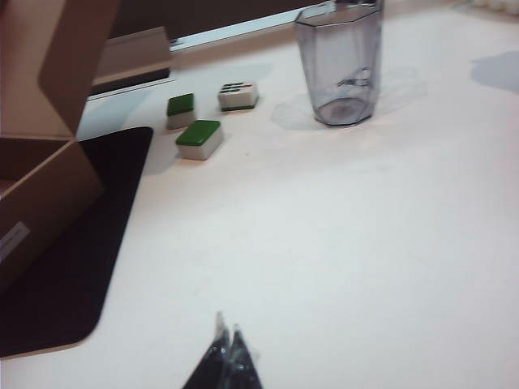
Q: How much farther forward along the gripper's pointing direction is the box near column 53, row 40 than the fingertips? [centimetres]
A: Approx. 25 cm
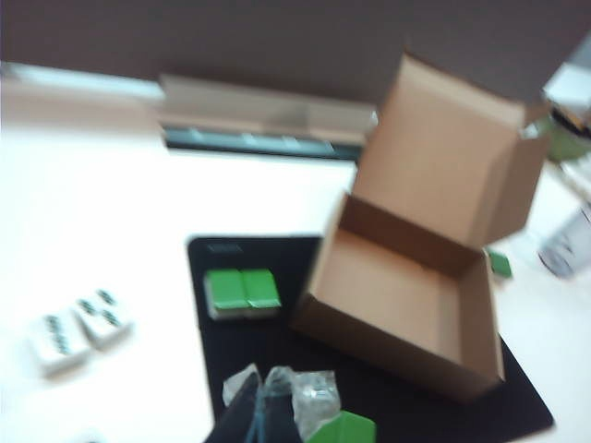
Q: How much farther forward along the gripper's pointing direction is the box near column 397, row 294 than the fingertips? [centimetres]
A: Approx. 34 cm
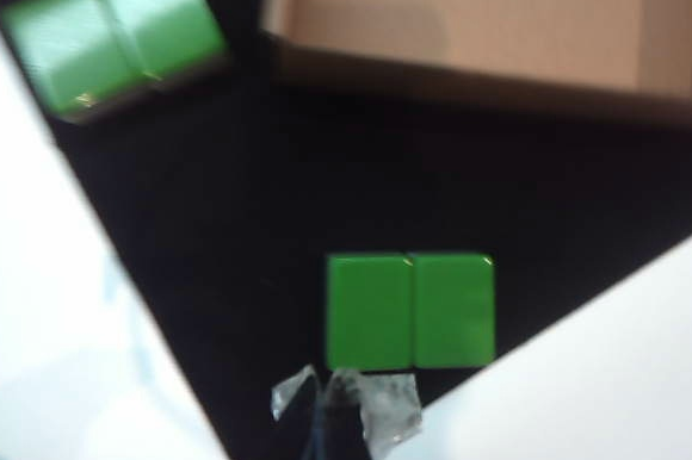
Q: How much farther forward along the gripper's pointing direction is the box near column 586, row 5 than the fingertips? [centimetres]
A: Approx. 20 cm
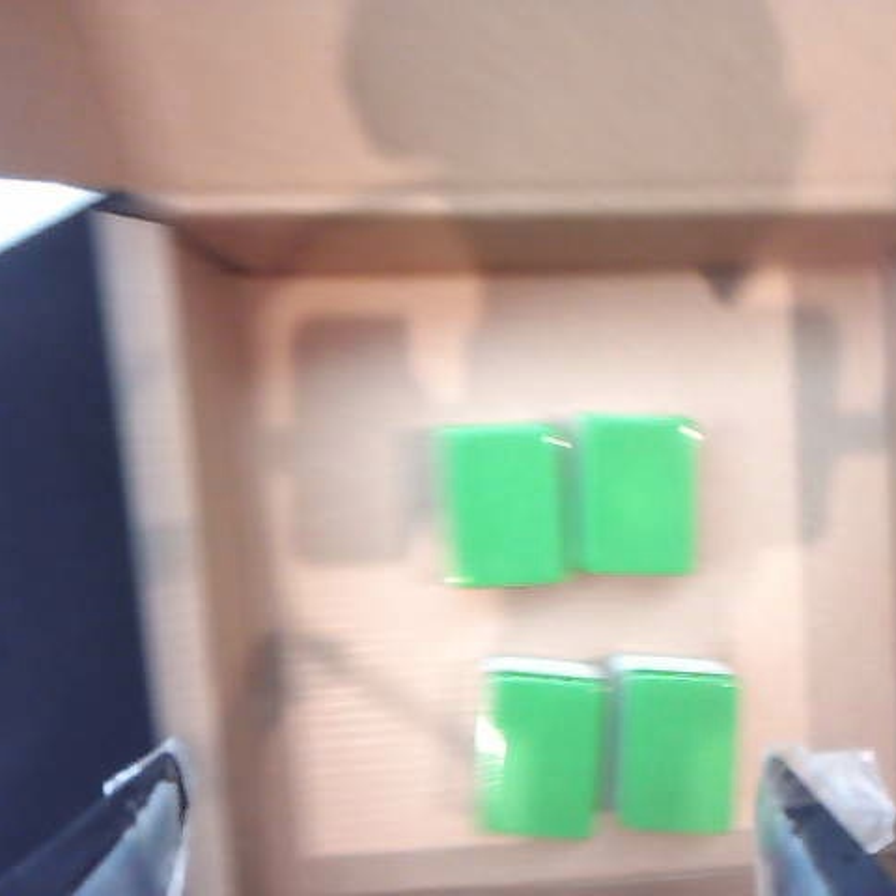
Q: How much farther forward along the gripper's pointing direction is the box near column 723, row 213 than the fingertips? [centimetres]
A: Approx. 14 cm
